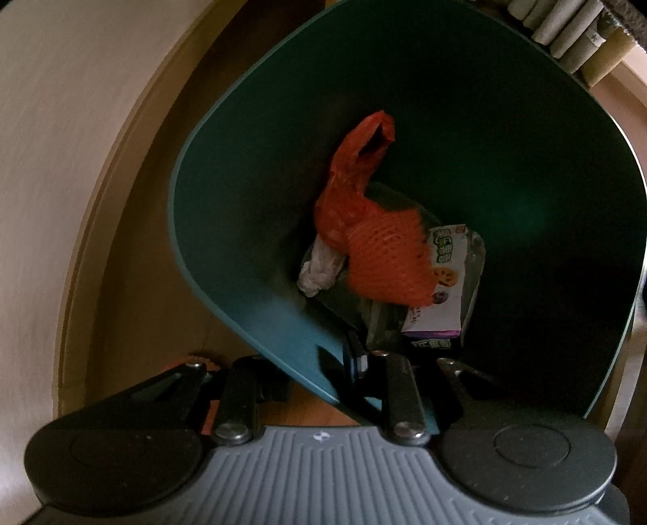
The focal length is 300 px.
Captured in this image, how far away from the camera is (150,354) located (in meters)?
0.364

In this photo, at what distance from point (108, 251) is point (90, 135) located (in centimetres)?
16.7

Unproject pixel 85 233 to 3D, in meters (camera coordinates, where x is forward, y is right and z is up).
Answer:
(0.306, -0.303, 0.040)

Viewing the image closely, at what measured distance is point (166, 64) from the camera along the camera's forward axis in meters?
0.341

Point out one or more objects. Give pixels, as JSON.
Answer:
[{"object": "bin", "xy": [227, 259]}]

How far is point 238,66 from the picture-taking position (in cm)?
39.9

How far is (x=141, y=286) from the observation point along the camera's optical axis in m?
0.363

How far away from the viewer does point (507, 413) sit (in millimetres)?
58

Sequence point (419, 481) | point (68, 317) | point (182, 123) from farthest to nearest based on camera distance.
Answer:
point (182, 123) > point (68, 317) > point (419, 481)

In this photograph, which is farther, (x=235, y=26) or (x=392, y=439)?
(x=235, y=26)

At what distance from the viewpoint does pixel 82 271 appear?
316 millimetres

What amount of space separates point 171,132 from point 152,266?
0.663 feet

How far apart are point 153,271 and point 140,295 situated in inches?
1.59

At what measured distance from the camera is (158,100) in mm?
361

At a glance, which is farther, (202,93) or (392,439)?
(202,93)

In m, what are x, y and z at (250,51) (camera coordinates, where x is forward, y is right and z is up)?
(0.403, -0.115, 0.354)

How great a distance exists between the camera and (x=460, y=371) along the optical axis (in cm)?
8.1

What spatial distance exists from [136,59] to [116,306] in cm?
34.9
